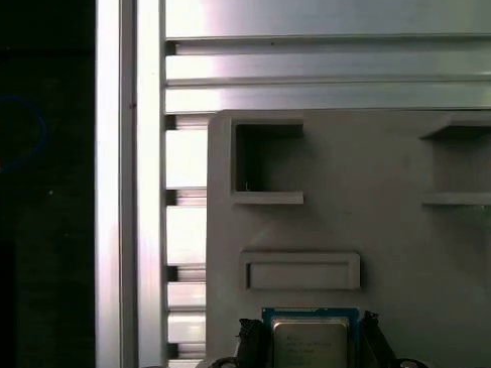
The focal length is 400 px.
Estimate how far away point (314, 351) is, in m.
0.145
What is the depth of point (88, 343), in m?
1.053
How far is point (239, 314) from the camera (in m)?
0.199
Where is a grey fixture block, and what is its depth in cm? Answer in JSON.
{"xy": [299, 271], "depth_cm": 19.2}
